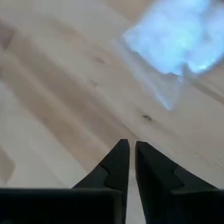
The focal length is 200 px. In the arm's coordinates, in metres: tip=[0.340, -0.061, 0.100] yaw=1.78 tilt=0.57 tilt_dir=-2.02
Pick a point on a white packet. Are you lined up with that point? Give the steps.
White packet: at (183, 34)
Where the gripper would land: (171, 129)
Gap right in the image ≈ 0.015 m
Gap up in the image ≈ 0.084 m
Image right, in the arm's axes = (cos(yaw), sin(yaw)) = (cos(1.78), sin(1.78)) = (-0.208, 0.978)
Image up, in the arm's axes = (-sin(yaw), cos(yaw)) = (-0.978, -0.208)
Move = gap right × image right + gap up × image up = 0.015 × (-0.208, 0.978) + 0.084 × (-0.978, -0.208) = (-0.085, -0.003) m
Goal = tip + move = (0.340, -0.061) + (-0.085, -0.003) = (0.255, -0.064) m
Length of the move = √((-0.085)² + (-0.003)²) = 0.085 m
Lined up (within 0.02 m)? 0.085 ≥ 0.02, so no
